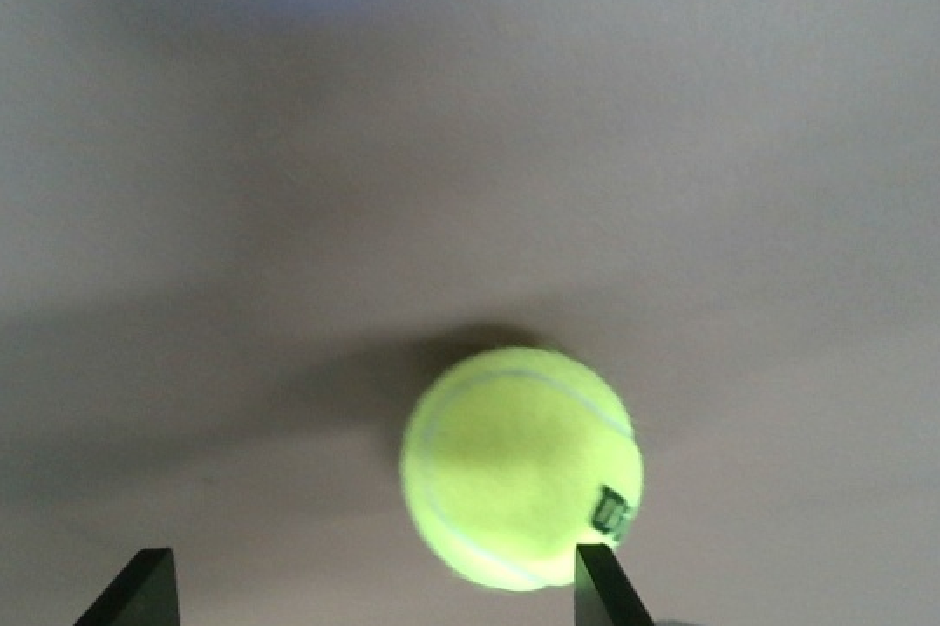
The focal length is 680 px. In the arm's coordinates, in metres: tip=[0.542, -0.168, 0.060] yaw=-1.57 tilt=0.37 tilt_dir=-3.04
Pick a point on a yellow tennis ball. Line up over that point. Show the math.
Yellow tennis ball: pixel (524, 468)
Going straight down, the gripper lands at: (377, 402)
Offset right in the picture ~ 0.037 m
Offset up in the picture ~ 0.016 m, after correcting for the viewing angle (in raw pixels, the point is below the landing spot)
Picture right, in the arm's axes = (cos(yaw), sin(yaw)) = (cos(-1.57), sin(-1.57)) = (0.001, -1.000)
Picture up, in the arm's axes = (-sin(yaw), cos(yaw)) = (1.000, 0.001)
Move = offset right * picture right + offset up * picture up = 0.037 * (0.001, -1.000) + 0.016 * (1.000, 0.001) = (0.016, -0.037) m
Goal = tip + move = (0.542, -0.168) + (0.016, -0.037) = (0.558, -0.205) m
Length of the move = sqrt(0.016**2 + (-0.037)**2) = 0.040 m
Lined up before moving (within 0.02 m)? 0.040 >= 0.02, so no
